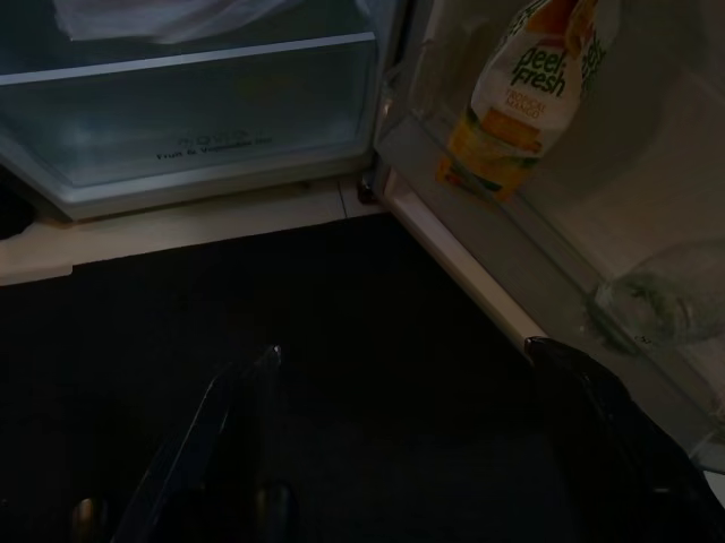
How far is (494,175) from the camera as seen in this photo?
14.08 inches

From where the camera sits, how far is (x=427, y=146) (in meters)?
0.426

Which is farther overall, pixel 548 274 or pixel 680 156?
pixel 548 274

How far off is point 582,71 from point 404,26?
26.5cm

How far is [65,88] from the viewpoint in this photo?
1.553 ft

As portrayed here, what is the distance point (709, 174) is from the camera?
12.06 inches

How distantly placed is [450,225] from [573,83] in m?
0.165

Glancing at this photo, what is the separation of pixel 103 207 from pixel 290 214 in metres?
0.276

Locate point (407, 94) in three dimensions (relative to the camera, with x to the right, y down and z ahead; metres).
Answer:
(0.042, -0.159, 0.414)

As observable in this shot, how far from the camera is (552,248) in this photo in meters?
0.405

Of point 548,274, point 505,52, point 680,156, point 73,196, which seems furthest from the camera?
point 73,196

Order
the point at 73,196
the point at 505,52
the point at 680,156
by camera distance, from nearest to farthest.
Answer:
the point at 505,52
the point at 680,156
the point at 73,196

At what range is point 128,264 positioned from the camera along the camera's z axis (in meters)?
0.694

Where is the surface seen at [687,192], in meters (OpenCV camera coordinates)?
(0.236, -0.055, 0.327)

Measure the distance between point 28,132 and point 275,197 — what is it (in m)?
0.337

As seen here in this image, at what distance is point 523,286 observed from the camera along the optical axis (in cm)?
41.4

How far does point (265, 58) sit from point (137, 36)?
0.129 metres

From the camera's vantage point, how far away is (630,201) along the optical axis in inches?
14.40

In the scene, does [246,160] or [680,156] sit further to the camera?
[246,160]

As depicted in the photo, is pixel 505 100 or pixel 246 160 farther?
pixel 246 160

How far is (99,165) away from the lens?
2.027ft

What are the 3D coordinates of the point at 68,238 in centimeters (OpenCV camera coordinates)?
(-44.9, -4.8, 69.6)

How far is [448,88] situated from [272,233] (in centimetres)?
40.9
